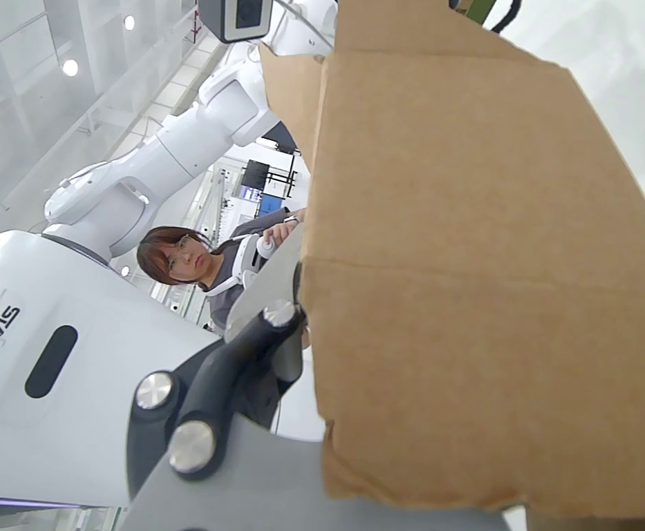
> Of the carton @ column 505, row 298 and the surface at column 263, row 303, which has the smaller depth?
The carton @ column 505, row 298.
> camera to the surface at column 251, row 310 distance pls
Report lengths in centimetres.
9.1 centimetres.
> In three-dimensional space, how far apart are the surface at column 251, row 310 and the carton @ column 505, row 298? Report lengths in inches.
2.4 inches.
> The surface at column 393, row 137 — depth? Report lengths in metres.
0.068 metres.
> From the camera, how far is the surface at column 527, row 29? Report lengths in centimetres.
35.1 centimetres.
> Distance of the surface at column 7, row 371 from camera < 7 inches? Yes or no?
No.
